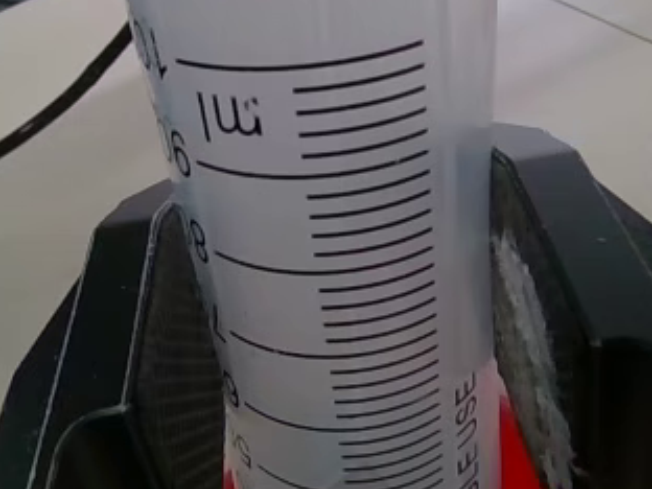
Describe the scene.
A large translucent syringe barrel with black graduation marks and printed numbers sits between two black gripper fingers. Something red shows near the bottom, behind or around the barrel. The background is a pale surface with a dark cable at the upper left.

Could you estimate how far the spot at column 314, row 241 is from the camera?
about 7.5 cm

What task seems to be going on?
A gripper seems to be holding or handling a large plastic syringe.

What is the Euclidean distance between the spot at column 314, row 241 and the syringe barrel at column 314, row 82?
about 1.5 cm

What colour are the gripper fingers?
The gripper fingers are black.

